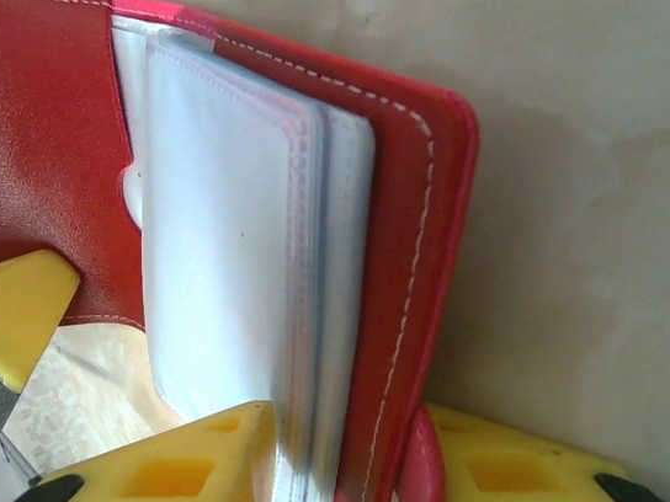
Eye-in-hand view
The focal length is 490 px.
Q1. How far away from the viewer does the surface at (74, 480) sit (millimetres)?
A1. around 64 millimetres

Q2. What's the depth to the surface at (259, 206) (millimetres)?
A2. around 78 millimetres

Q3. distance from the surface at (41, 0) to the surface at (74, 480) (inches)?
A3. around 4.3 inches

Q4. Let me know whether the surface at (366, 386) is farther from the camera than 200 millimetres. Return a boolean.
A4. false

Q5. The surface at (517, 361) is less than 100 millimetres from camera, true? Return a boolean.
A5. true

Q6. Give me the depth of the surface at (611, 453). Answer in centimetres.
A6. around 6.7 centimetres

